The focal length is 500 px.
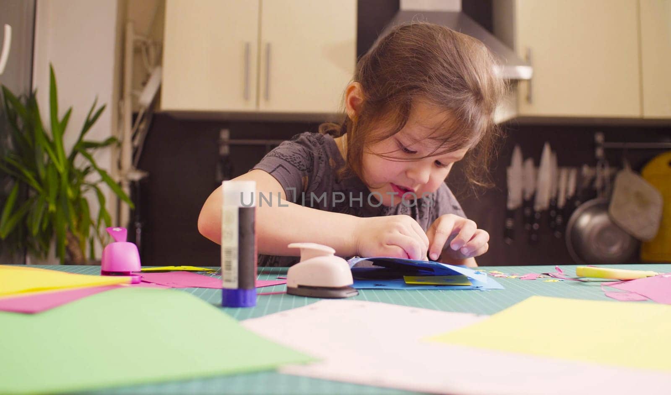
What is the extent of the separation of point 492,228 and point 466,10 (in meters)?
0.99

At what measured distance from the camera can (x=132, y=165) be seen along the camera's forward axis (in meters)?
2.17

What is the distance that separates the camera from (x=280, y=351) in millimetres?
348

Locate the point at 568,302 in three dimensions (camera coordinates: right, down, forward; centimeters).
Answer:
(28, 12, 58)

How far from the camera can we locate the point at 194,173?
221 centimetres

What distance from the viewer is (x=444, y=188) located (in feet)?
4.47

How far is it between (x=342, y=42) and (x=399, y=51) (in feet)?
3.06

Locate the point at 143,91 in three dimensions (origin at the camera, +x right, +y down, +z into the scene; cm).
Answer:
(-81, -45, 210)

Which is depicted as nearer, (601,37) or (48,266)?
(48,266)

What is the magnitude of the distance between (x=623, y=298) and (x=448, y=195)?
719 mm

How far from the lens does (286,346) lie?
0.37m

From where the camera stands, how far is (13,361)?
1.04ft

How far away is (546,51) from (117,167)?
1.83m

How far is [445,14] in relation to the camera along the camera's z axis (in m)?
1.95

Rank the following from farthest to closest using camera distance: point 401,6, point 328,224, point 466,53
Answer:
point 401,6 > point 466,53 > point 328,224

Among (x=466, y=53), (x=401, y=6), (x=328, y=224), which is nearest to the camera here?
(x=328, y=224)

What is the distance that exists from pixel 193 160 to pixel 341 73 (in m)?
0.79

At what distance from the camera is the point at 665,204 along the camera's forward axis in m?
2.16

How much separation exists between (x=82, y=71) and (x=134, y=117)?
0.88ft

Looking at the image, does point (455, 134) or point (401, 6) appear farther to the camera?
point (401, 6)

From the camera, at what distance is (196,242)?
222 cm

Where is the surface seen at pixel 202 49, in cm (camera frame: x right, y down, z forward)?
(-51, -56, 189)

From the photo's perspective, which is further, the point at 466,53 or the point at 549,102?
the point at 549,102
